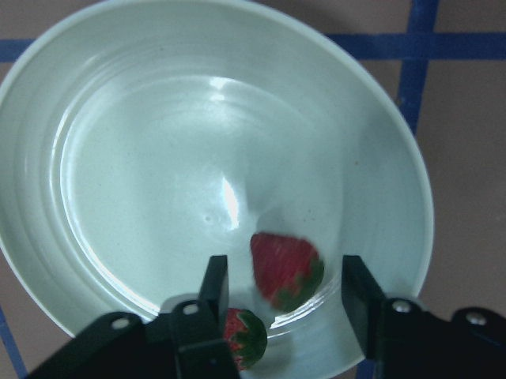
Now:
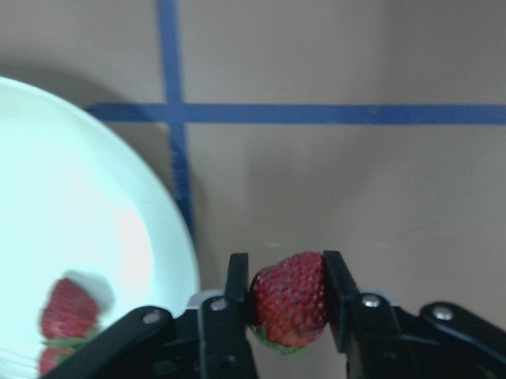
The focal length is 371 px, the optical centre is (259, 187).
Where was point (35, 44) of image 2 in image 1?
out of view
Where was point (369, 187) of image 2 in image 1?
out of view
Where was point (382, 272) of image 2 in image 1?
out of view
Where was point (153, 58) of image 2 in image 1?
out of view
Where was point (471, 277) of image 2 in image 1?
out of view
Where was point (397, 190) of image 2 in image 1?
out of view
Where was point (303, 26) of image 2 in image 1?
out of view
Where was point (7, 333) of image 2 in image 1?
hidden
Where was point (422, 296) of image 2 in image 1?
out of view
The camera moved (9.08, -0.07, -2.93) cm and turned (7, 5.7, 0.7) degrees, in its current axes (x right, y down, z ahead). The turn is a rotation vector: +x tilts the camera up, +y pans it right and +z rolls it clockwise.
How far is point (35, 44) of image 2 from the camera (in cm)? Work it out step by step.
Match in image 1: out of view, so can't triangulate
Depth ~ 18.0 cm
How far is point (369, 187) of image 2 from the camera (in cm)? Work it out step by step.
Match in image 1: out of view, so can't triangulate
Depth ~ 19.8 cm
